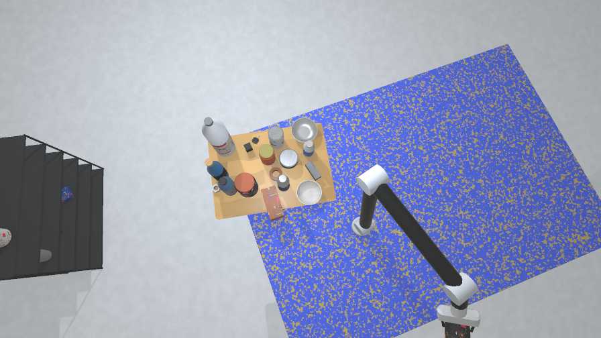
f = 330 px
the bowl at pixel (304, 129) z distance from camera	1.50 m
the bottle at pixel (227, 186) depth value	1.29 m
range to the can at pixel (276, 137)	1.36 m
point-to-point distance the bowl at pixel (304, 129)–the jar at pixel (267, 154)	0.24 m
camera-nearest of the jar at pixel (267, 154) and the spot at pixel (110, 93)	The jar at pixel (267, 154)
depth of the spot at pixel (441, 308)	0.99 m
